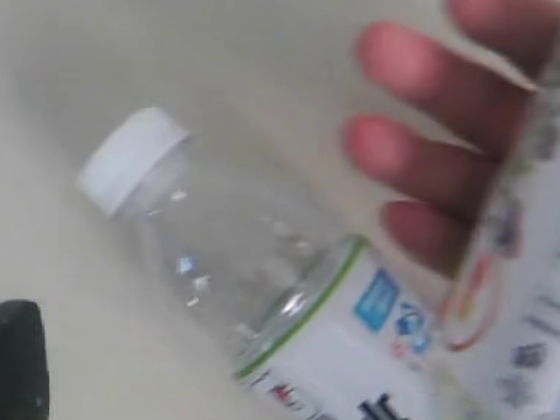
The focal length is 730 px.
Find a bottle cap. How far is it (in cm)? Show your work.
Pixel: (153, 127)
Edges: (109, 137), (146, 173)
Size in pixels = √((146 − 109)² + (173 − 137)²) = 52 px
Actual size ≈ 1.8 cm
Distance = focal length × actual size ÷ size in pixels = 730 × 1.8 ÷ 52 = 25.3 cm
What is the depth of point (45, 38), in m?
0.296
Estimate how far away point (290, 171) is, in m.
0.302
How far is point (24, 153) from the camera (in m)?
0.298
